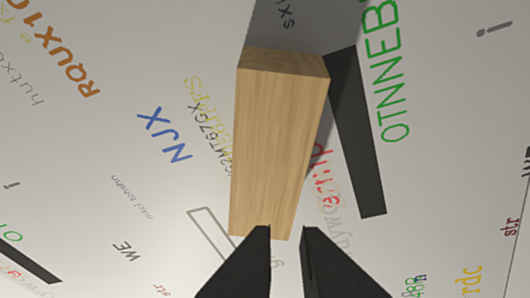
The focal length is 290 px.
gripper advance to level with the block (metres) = 0.036
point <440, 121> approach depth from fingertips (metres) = 0.060
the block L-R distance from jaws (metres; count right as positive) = -0.003
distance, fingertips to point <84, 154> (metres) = 0.125
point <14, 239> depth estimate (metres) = 0.206
